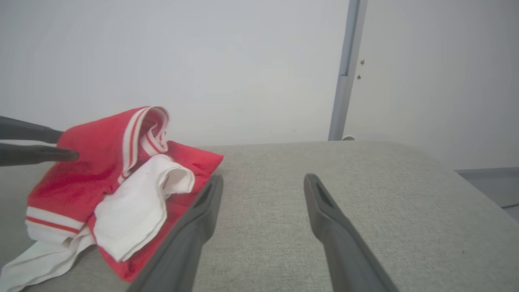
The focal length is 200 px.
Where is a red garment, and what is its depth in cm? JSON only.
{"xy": [116, 142], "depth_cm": 23.2}
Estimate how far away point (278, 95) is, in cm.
53.0
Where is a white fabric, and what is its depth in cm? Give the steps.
Pixel: (130, 212)
Edge pixels: (102, 247), (176, 163)
Apparent size = √((176 − 102)² + (247 − 163)²) = 112 px
Real size ≈ 10.0 cm
Distance = focal length × real size / apparent size = 200 × 10.0 / 112 = 17.9 cm
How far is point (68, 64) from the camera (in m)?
0.462
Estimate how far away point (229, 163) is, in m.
0.332
